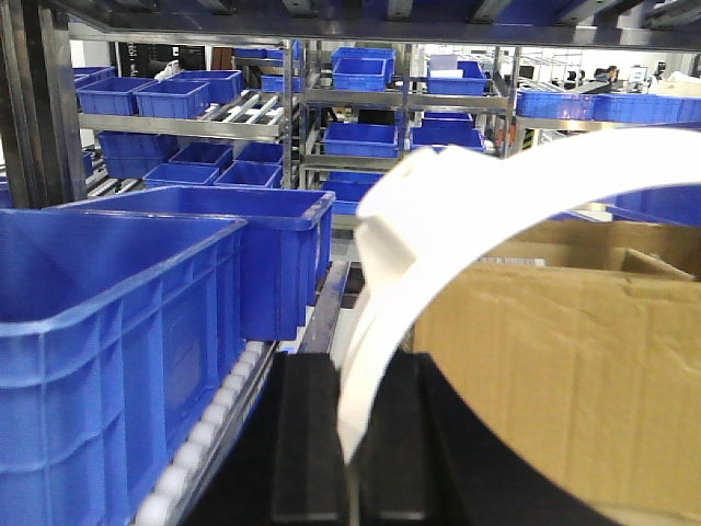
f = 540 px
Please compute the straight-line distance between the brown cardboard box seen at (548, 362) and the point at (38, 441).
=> 31.1 centimeters.
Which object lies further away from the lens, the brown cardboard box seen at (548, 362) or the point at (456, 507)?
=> The brown cardboard box seen at (548, 362).
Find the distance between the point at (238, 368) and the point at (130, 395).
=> 29.4 centimeters.
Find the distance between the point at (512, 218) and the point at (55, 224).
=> 69.5 centimeters.
